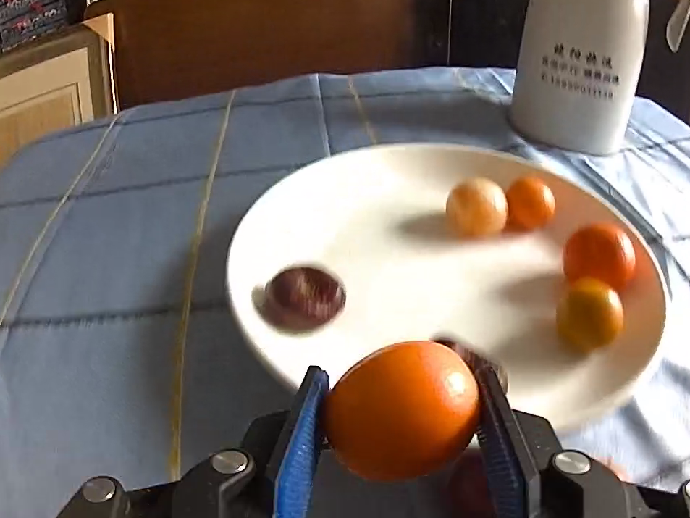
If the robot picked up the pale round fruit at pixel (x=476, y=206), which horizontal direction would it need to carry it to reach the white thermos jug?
Right.
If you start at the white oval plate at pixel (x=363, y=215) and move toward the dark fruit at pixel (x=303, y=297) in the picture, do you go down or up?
Down.
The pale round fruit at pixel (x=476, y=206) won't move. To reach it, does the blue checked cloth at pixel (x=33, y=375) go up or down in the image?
Up.
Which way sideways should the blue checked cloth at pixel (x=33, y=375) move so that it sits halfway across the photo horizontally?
Right.
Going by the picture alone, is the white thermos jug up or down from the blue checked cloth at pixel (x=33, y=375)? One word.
Up.
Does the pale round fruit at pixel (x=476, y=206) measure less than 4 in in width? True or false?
True.
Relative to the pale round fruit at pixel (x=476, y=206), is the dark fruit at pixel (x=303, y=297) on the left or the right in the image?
Left.
